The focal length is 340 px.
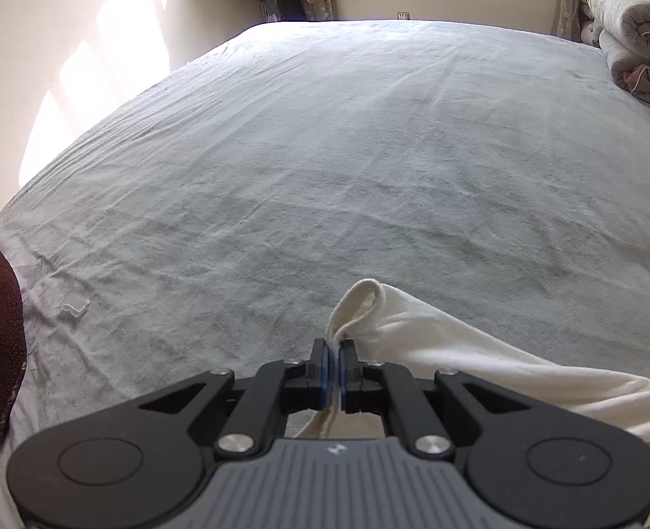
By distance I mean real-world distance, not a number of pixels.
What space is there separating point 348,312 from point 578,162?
1.216 ft

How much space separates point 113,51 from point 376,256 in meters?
1.851

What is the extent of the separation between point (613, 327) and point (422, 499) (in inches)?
9.99

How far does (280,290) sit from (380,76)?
509 millimetres

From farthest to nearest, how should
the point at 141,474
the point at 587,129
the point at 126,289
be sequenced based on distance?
the point at 587,129
the point at 126,289
the point at 141,474

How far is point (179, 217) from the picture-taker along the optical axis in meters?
0.374

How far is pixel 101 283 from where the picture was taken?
32.1 cm

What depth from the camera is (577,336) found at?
0.192 m

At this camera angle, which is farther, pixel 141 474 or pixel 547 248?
pixel 547 248

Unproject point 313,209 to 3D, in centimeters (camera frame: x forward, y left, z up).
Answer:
(33.3, 1.2, 5.5)

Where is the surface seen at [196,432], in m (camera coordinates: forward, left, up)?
(0.064, 0.029, -0.037)

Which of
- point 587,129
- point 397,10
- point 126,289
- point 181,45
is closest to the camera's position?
point 126,289

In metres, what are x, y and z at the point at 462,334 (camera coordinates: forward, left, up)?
(0.153, -0.068, -0.035)

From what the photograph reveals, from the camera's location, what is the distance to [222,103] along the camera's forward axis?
0.631 m

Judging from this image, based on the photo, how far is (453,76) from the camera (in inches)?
20.92

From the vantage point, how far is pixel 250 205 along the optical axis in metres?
0.359

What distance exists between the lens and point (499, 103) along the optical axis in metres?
0.434

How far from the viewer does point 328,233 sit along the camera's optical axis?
0.307 meters

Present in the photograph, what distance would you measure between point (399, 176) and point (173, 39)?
6.526 ft

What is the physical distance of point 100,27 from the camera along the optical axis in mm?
1082

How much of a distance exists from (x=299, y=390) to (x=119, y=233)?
39.7 cm

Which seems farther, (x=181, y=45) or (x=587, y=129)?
(x=181, y=45)

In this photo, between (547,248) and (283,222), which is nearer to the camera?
(547,248)
